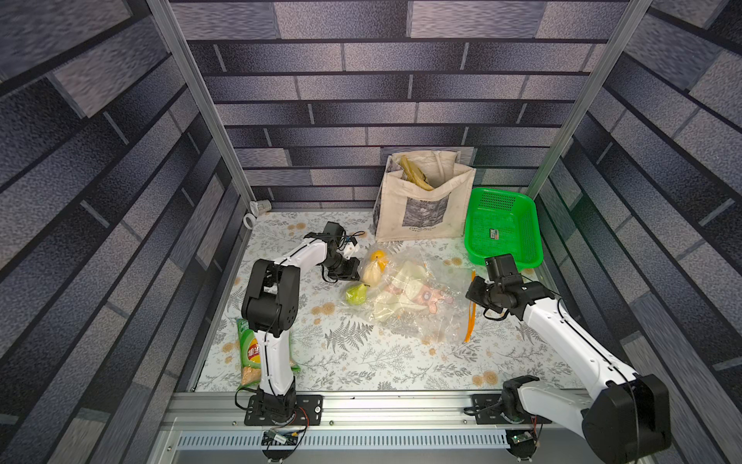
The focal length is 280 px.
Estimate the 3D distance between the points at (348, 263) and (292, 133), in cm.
50.9
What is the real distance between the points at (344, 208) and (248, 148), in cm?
45.4
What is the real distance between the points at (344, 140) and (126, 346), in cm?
84.3
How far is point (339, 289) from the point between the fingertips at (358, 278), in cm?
8.3
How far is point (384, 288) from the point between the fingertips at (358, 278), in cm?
9.4
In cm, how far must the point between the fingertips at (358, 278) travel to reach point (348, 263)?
10.7
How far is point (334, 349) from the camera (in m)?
0.86
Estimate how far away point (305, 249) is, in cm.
66.5
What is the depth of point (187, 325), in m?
0.83
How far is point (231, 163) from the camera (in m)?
1.05
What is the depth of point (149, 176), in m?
0.68
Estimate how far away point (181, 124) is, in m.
0.81
